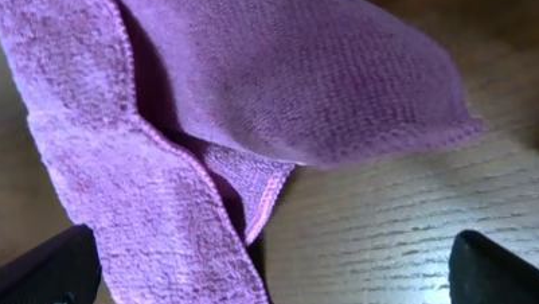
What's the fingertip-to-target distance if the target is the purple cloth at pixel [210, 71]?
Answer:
5.6cm
